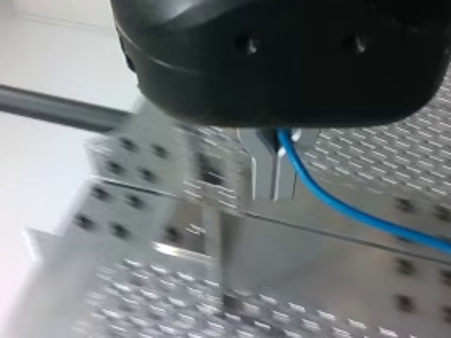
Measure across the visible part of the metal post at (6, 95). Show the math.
True size: about 2.8 cm
Edge pixels: (3, 112), (9, 86)
Size in the image = sqrt((9 - 3)^2 + (112 - 86)^2) = 27 px
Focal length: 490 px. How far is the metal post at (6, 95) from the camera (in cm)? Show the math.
Distance from the camera = focal length * true size / size in the image = 490 * 2.8 / 27 = 50.8 cm
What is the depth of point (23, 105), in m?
0.53
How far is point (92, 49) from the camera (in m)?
1.76
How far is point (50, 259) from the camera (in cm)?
36.0
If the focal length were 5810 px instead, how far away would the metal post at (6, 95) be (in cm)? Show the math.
Distance from the camera = focal length * true size / size in the image = 5810 * 2.8 / 27 = 602.5 cm
